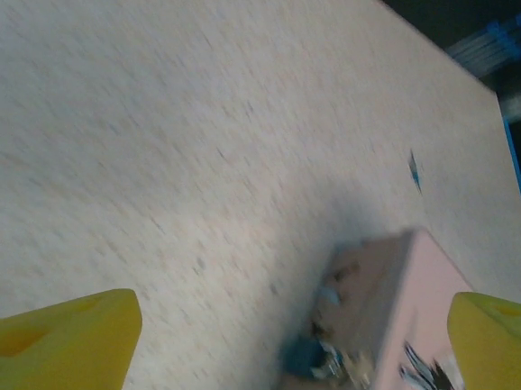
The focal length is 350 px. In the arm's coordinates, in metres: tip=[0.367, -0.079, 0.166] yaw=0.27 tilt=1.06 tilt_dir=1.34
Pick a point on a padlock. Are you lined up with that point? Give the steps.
Padlock: at (305, 357)
Spot straight below the gripper: (121, 317)
Error right in the picture ≈ 0.123 m
Error up in the picture ≈ -0.026 m
Picture right, in the arm's axes = (cos(yaw), sin(yaw)) = (cos(0.27), sin(0.27)) = (0.964, 0.267)
Picture up, in the arm's axes = (-sin(yaw), cos(yaw)) = (-0.267, 0.964)
Move = error right × picture right + error up × picture up = 0.123 × (0.964, 0.267) + (-0.026) × (-0.267, 0.964) = (0.126, 0.008) m
Goal = tip + move = (0.367, -0.079) + (0.126, 0.008) = (0.493, -0.071) m
Length of the move = √(0.126² + 0.008²) = 0.126 m
Lined up (within 0.02 m)? 0.126 ≥ 0.02, so no
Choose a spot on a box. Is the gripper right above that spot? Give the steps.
Box: at (422, 299)
Spot straight below the gripper: (121, 317)
Error right in the picture ≈ 0.179 m
Error up in the picture ≈ 0.014 m
Picture right, in the arm's axes = (cos(yaw), sin(yaw)) = (cos(0.27), sin(0.27)) = (0.964, 0.267)
Picture up, in the arm's axes = (-sin(yaw), cos(yaw)) = (-0.267, 0.964)
Move = error right × picture right + error up × picture up = 0.179 × (0.964, 0.267) + 0.014 × (-0.267, 0.964) = (0.169, 0.061) m
Goal = tip + move = (0.367, -0.079) + (0.169, 0.061) = (0.536, -0.018) m
Length of the move = √(0.169² + 0.061²) = 0.180 m
Lined up (within 0.02 m)? 0.180 ≥ 0.02, so no
